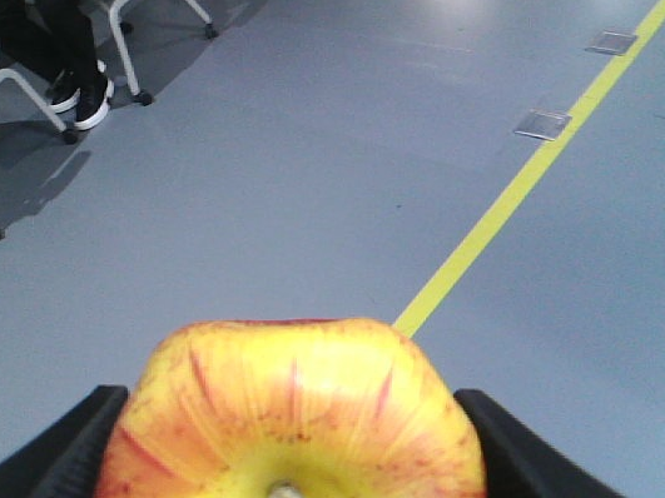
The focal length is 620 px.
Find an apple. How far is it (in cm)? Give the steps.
Position in the image: (289, 459)
Edge pixels: (104, 458), (481, 458)
Size in the image = 481 − 104 = 377 px
Actual size ≈ 6.1 cm
Depth = focal length × actual size ÷ size in the image = 620 × 6.1 ÷ 377 = 10.0 cm
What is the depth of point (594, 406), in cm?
120.2
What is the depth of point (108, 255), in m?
1.887
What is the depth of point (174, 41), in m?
2.777
